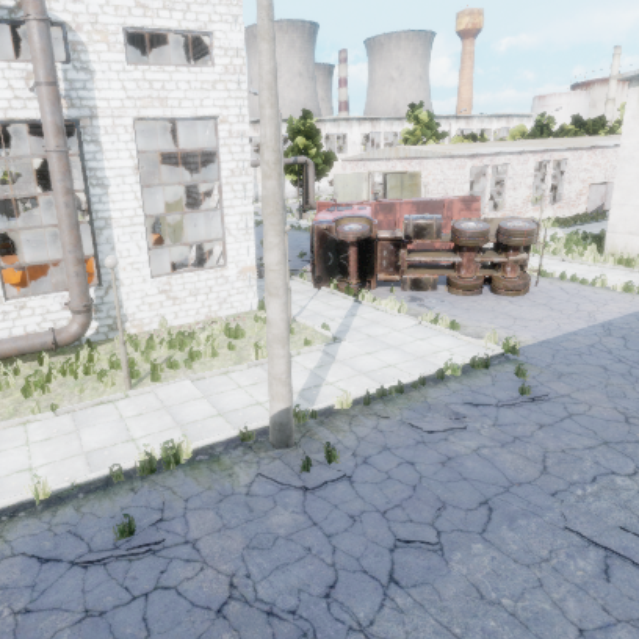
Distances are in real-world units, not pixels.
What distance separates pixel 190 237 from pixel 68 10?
438 inches

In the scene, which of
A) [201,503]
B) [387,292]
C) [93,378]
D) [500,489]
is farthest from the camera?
[387,292]

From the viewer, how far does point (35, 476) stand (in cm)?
811

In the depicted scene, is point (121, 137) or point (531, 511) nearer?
point (531, 511)

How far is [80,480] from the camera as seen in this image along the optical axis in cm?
861

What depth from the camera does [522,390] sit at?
40.2 ft

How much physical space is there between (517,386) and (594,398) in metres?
1.52

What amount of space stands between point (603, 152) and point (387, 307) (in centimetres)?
3173

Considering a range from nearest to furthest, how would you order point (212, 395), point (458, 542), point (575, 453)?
point (458, 542) < point (575, 453) < point (212, 395)

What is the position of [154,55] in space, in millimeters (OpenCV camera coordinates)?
(-7901, -12575, 22648)

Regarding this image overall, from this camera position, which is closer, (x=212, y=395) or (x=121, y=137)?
(x=212, y=395)

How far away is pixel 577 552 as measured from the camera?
770cm

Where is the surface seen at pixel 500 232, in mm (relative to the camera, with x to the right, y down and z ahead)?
(6459, -3219, 19395)

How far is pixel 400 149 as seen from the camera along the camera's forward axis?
36.8m

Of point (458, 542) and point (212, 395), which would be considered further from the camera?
point (212, 395)

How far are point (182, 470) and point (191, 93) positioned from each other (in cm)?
1204

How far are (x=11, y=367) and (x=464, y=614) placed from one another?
43.0 ft

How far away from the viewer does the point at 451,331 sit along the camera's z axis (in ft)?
52.7

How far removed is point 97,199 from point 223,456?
9.55 meters

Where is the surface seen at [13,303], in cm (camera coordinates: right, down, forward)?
(-928, -50, 1402)

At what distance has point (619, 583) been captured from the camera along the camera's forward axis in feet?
23.6

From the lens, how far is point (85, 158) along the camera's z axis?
14187 millimetres

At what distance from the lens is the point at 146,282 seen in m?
16.2
